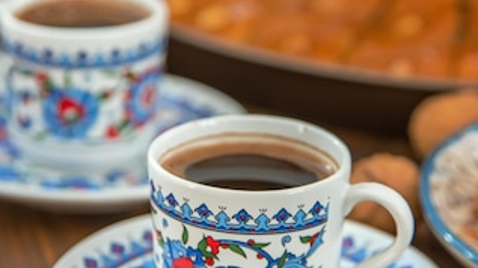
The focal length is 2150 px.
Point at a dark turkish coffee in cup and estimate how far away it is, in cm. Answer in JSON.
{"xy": [249, 161], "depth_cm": 63.6}
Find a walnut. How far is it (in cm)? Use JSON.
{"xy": [445, 116], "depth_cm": 75.2}
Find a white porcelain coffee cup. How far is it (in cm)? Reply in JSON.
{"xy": [257, 229], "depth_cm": 60.2}
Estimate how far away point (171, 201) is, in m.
0.610
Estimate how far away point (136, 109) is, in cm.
75.1
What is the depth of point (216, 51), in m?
0.800
